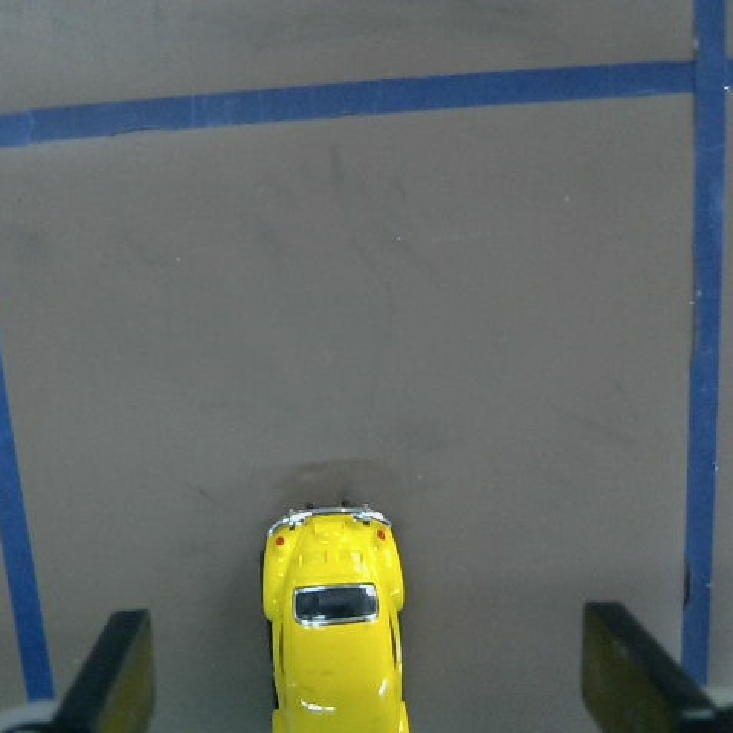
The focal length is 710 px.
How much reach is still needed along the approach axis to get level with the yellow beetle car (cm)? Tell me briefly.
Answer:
6.3 centimeters along the approach axis.
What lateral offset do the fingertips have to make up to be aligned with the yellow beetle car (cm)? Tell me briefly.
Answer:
For the yellow beetle car: 0.5 centimeters left.
